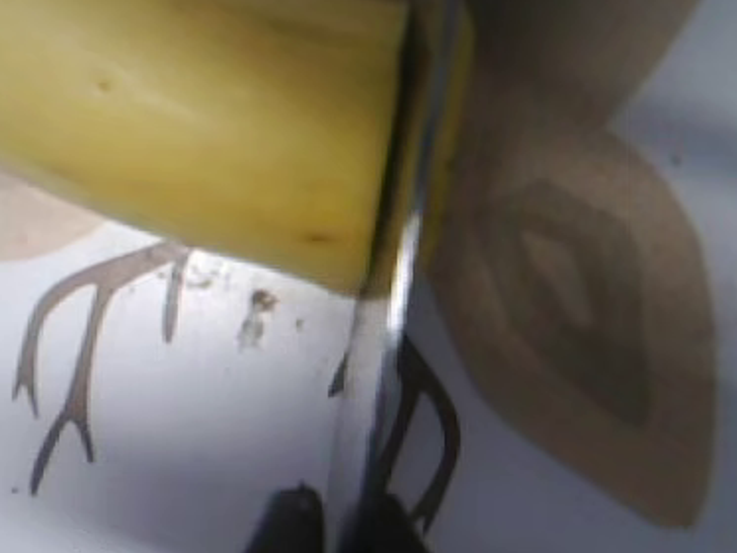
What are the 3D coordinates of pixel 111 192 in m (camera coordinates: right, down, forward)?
(-0.026, -0.009, 0.098)

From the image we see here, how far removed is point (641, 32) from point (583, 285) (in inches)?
1.26

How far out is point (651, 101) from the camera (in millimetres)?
124

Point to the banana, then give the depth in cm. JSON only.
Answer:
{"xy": [78, 60], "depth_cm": 9.0}

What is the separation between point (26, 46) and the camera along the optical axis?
0.09 m

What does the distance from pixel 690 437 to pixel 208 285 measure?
0.223 feet

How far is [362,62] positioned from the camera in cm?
9.3

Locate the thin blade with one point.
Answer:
(402,257)

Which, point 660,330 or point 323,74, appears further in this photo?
point 660,330

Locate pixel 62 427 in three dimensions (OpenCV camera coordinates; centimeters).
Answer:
(-4.2, 2.1, 13.2)

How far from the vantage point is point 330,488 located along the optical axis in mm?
128

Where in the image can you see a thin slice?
(455,81)

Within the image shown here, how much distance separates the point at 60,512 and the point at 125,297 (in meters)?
0.03

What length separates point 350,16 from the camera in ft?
0.31

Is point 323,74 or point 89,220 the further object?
point 89,220

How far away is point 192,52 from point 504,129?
0.05 metres

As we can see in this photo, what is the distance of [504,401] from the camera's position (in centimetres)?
13.2

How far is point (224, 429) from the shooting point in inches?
5.20

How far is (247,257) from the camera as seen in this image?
0.10 m
